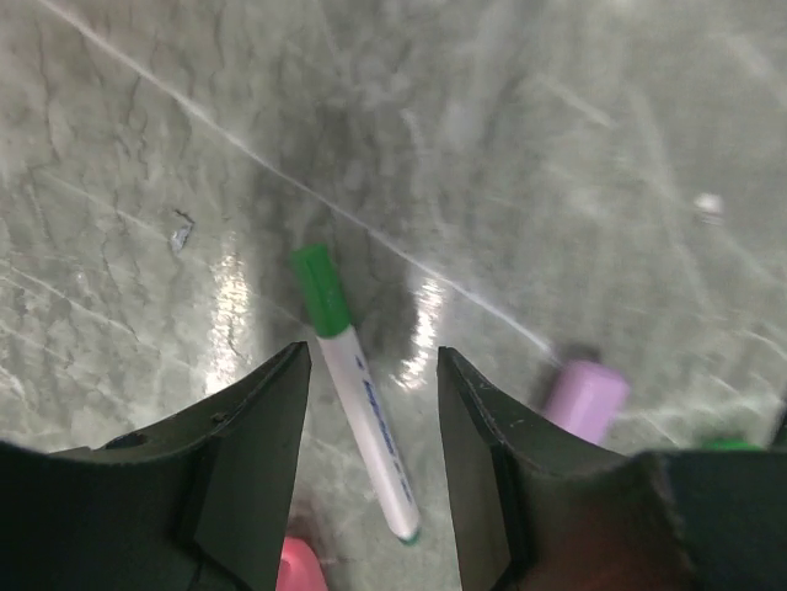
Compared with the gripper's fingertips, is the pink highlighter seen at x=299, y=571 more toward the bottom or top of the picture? Bottom
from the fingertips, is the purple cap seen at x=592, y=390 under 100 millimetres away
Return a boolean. True
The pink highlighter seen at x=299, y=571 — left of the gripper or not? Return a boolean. True
